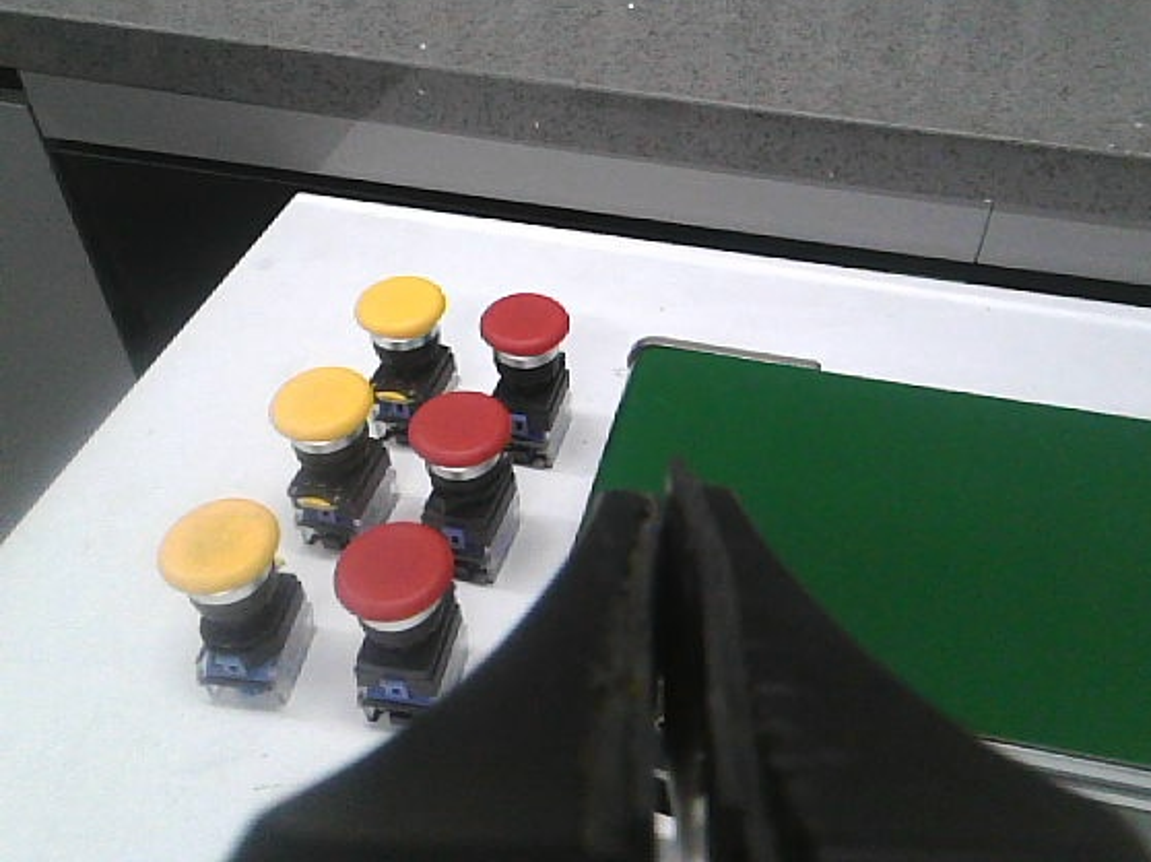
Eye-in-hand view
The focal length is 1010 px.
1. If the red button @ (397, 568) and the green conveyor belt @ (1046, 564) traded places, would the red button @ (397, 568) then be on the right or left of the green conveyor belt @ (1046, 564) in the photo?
Right
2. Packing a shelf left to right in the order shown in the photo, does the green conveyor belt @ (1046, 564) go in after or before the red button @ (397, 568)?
After
